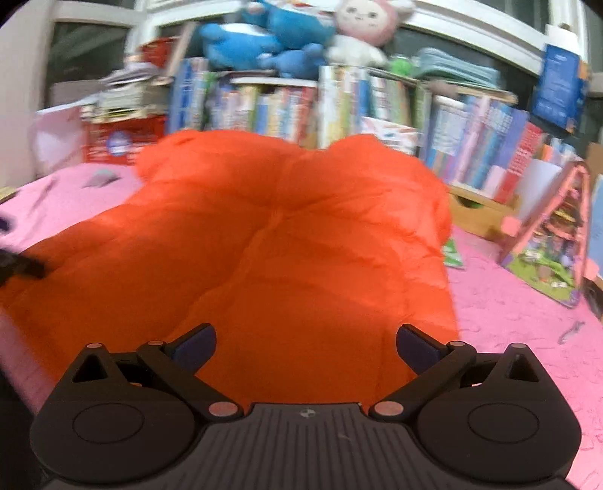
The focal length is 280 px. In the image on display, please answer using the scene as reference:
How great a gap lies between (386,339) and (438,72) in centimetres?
59.4

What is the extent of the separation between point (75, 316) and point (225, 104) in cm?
57.7

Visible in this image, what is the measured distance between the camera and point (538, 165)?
16.26 inches

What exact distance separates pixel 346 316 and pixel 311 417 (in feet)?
0.533

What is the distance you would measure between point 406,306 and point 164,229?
0.819 feet

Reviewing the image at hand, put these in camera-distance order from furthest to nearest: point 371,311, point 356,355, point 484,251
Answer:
point 484,251 → point 371,311 → point 356,355

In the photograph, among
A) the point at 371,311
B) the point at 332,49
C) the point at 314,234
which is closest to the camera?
the point at 371,311

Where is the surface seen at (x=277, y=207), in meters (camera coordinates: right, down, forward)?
(-0.033, -0.057, 0.311)

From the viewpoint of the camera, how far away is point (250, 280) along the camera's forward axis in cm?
23.0

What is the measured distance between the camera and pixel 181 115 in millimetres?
566

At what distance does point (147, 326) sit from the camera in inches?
6.54

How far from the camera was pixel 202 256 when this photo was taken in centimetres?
24.6

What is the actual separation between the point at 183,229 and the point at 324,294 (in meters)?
0.163

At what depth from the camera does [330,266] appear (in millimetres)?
254

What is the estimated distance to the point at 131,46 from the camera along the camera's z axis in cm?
63.2

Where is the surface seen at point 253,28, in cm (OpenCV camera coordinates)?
(-12.3, -53.2, 48.3)

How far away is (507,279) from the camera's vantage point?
0.377 m

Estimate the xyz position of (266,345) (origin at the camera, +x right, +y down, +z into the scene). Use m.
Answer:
(-0.027, 0.057, 0.178)

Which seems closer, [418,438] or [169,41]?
[418,438]

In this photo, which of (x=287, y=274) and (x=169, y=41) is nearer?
(x=287, y=274)

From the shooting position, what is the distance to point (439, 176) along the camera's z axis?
1.732ft

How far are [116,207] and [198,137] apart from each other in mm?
155

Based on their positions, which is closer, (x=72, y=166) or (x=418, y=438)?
(x=418, y=438)
